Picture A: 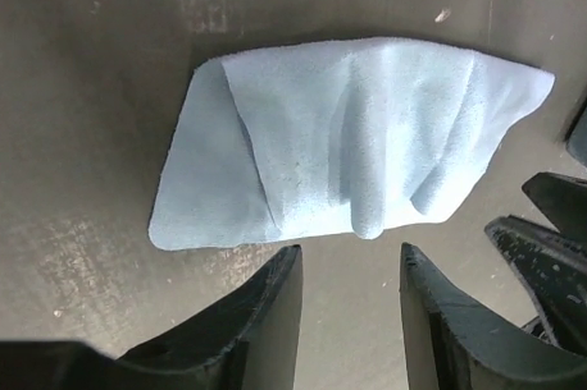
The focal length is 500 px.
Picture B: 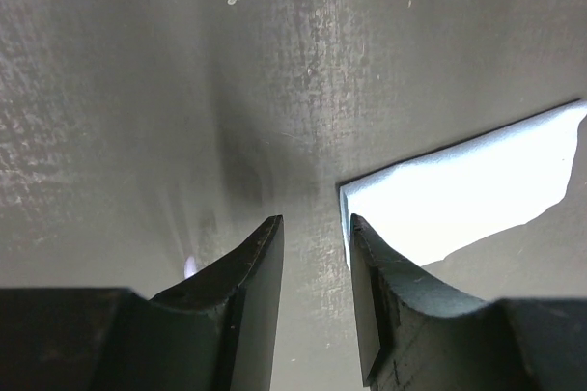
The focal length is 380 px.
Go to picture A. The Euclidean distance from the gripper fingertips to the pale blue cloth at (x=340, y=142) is 3 centimetres.
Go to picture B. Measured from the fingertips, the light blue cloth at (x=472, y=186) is 9 centimetres away.
